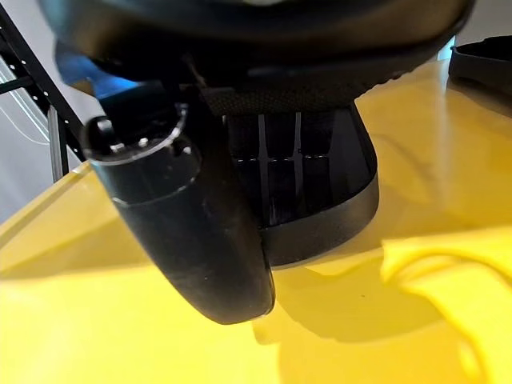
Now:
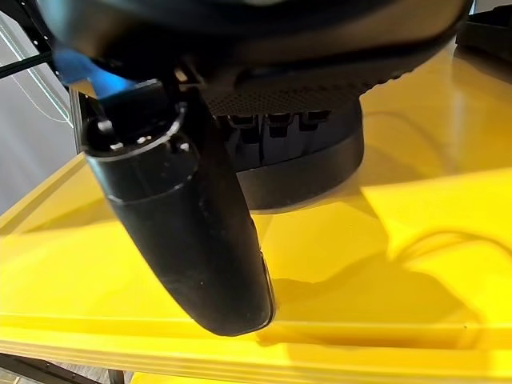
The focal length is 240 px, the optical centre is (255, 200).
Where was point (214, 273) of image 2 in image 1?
on the gripper
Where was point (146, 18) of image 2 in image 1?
on the gripper
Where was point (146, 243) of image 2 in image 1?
on the gripper
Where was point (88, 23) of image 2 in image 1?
on the gripper
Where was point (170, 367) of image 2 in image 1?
out of view
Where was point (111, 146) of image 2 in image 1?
on the gripper
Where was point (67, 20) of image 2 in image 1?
on the gripper
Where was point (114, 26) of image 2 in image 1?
on the gripper
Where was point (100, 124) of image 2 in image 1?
on the gripper
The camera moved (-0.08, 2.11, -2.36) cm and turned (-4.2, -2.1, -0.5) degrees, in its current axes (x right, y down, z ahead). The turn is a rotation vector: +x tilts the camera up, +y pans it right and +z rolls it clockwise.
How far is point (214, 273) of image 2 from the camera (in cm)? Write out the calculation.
Same point in image 1: it moves with the camera, so can't triangulate
Depth ≈ 7.6 cm
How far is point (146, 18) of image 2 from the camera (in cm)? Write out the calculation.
Same point in image 1: it moves with the camera, so can't triangulate
Depth ≈ 4.0 cm
